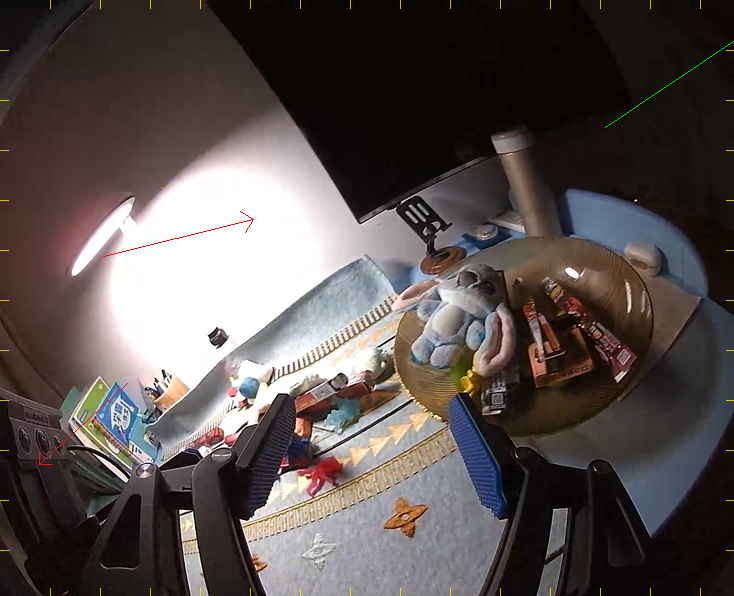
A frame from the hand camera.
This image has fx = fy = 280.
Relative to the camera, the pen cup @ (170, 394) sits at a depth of 49 centimeters.
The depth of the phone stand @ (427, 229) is 49 centimeters.
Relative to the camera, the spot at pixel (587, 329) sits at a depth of 20 centimeters.
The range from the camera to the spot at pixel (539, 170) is 32 centimeters.
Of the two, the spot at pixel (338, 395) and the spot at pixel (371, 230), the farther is the spot at pixel (371, 230).
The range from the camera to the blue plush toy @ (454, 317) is 28 centimeters.
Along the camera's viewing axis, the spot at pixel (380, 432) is 31 centimeters out.
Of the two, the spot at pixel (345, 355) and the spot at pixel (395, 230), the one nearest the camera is the spot at pixel (345, 355).
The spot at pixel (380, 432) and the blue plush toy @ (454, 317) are 15 centimeters apart.
